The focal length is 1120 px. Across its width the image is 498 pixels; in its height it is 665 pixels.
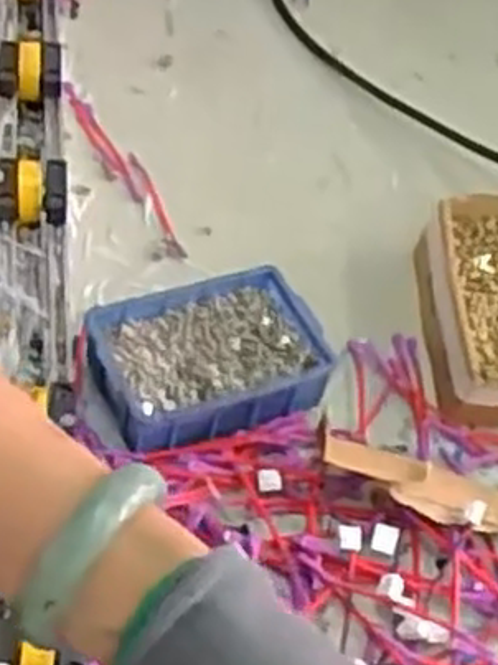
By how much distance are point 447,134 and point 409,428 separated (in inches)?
12.75

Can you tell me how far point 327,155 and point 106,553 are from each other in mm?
666

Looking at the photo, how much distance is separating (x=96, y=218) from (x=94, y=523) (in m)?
0.550

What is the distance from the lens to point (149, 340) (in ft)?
2.462

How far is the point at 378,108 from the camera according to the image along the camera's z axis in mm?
1020

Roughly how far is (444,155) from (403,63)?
0.462 ft

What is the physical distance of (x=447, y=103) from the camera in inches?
40.25

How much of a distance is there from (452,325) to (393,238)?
0.414 ft

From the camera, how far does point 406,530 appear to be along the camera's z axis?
706 mm

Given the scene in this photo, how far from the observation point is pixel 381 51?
3.508ft

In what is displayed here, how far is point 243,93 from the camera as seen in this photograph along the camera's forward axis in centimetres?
102.8

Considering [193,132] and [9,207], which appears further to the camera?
[193,132]

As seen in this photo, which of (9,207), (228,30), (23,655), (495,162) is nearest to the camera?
(23,655)

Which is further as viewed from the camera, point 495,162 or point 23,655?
point 495,162

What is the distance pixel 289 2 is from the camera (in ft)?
3.713

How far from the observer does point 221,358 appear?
2.477ft

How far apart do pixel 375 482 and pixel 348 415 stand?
0.197ft

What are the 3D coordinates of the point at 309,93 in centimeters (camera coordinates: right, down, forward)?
(5.4, -21.8, 103.1)

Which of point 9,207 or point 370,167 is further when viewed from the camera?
point 370,167

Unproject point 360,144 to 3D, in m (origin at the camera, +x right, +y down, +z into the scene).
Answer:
(0.096, -0.163, 0.987)

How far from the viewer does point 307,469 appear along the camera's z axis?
74.1 cm

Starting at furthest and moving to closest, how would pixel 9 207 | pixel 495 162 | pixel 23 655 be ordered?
pixel 495 162 > pixel 9 207 > pixel 23 655

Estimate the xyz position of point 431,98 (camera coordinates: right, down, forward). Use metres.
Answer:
(0.162, -0.210, 1.027)
